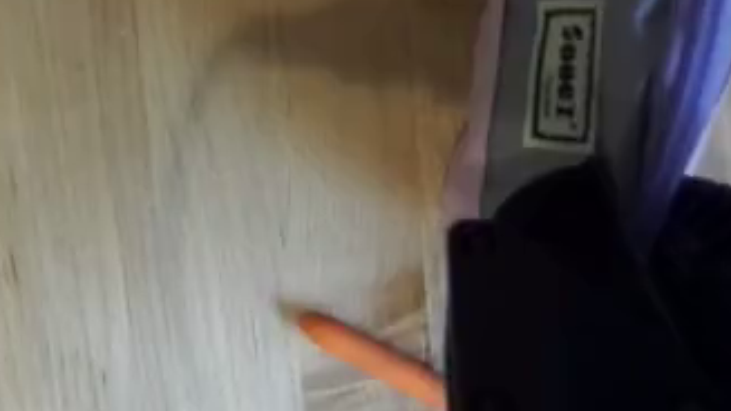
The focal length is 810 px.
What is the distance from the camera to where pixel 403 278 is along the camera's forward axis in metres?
0.279

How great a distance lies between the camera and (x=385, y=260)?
0.280 meters

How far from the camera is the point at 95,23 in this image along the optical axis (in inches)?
11.26

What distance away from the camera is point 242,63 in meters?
0.279

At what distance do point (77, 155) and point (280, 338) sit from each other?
0.096 m

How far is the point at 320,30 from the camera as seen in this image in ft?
0.895

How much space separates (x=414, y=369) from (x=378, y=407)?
2.0 cm

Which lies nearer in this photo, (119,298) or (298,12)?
(298,12)

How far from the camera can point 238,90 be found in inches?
11.05

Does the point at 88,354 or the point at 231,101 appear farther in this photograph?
the point at 88,354

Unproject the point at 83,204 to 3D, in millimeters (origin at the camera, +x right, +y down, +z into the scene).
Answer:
(-99, -1, 296)

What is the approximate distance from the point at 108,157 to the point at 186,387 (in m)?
0.085

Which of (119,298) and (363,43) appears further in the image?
(119,298)

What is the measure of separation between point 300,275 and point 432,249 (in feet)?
0.154

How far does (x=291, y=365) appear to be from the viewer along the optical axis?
0.953 ft

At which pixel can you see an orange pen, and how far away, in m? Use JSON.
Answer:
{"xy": [369, 358], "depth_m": 0.280}

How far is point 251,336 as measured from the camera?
292 mm

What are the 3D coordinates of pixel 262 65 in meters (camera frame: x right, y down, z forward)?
(-0.035, -0.048, 0.278)
